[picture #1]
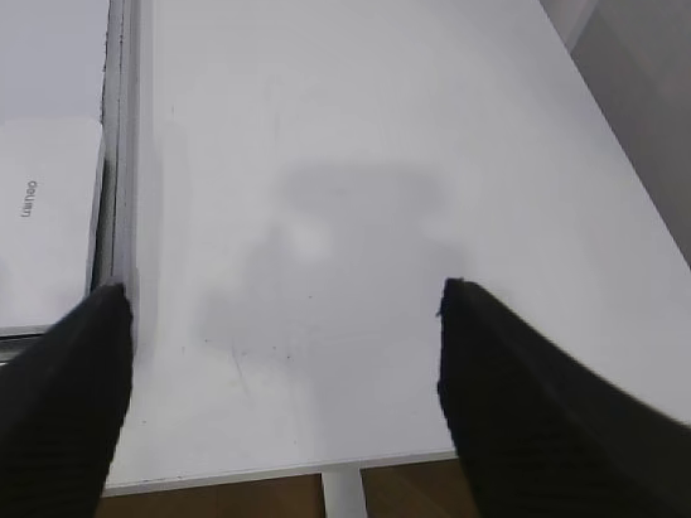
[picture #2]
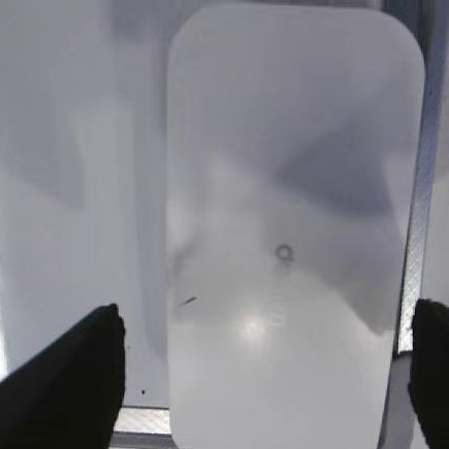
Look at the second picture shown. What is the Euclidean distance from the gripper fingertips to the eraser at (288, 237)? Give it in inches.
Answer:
The eraser at (288, 237) lies roughly 1 inch from the fingertips.
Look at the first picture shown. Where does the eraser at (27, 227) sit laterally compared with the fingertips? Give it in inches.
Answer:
Compared with the fingertips, the eraser at (27, 227) sits off to the side by 5 inches left.
